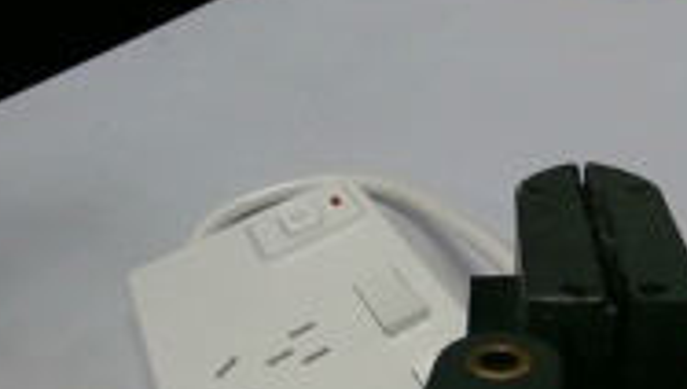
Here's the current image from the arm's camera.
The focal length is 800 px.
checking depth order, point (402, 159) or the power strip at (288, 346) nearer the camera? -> power strip at (288, 346)
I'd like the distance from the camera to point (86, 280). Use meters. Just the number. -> 0.343
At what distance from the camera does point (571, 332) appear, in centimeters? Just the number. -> 7.6
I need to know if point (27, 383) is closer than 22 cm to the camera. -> Nope
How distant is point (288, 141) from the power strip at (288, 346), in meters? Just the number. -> 0.167
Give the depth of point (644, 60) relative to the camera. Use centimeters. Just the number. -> 35.8
